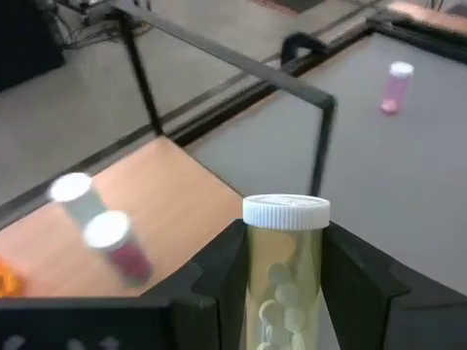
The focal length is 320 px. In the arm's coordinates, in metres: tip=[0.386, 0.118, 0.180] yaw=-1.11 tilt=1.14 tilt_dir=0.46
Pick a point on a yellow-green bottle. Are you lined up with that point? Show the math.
Yellow-green bottle: at (284, 267)
Spot straight below the gripper: (282, 233)
Error right in the image ≈ -0.001 m
Error up in the image ≈ -0.017 m
Image right, in the arm's axes = (cos(yaw), sin(yaw)) = (cos(-1.11), sin(-1.11)) = (0.445, -0.896)
Image up, in the arm's axes = (-sin(yaw), cos(yaw)) = (0.896, 0.445)
Move = error right * image right + error up * image up = -0.001 * (0.445, -0.896) + (-0.017) * (0.896, 0.445) = (-0.016, -0.007) m
New position = tip + move = (0.386, 0.118) + (-0.016, -0.007) = (0.370, 0.111) m
Length of the move = sqrt((-0.016)^2 + (-0.007)^2) = 0.017 m
Lined up (within 0.02 m)? 0.017 < 0.02, so yes
